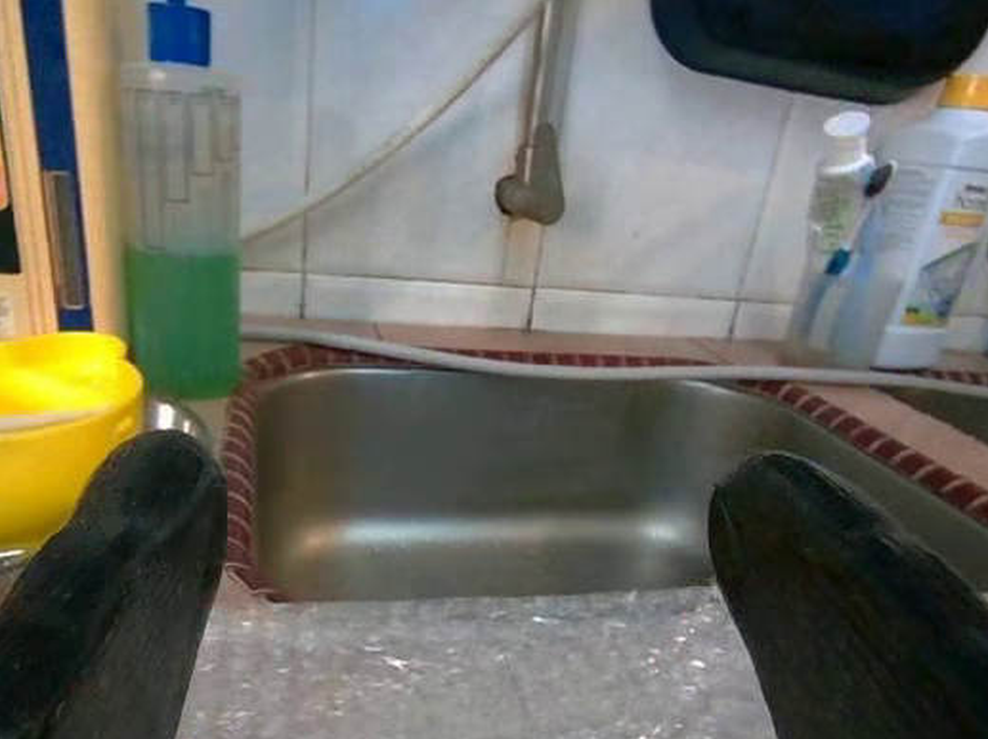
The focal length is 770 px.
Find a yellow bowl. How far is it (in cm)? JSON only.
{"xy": [0, 489], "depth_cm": 24.9}
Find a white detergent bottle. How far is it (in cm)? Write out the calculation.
Position in the image: (956, 155)
Opposite edges: (933, 363), (953, 77)
Apparent size = √((953 − 933)² + (363 − 77)²) = 287 px
Real size ≈ 22.8 cm
Depth = focal length × real size / apparent size = 770 × 22.8 / 287 = 61.2 cm
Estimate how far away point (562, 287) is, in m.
0.657
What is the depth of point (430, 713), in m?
0.204
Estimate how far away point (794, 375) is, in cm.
59.1
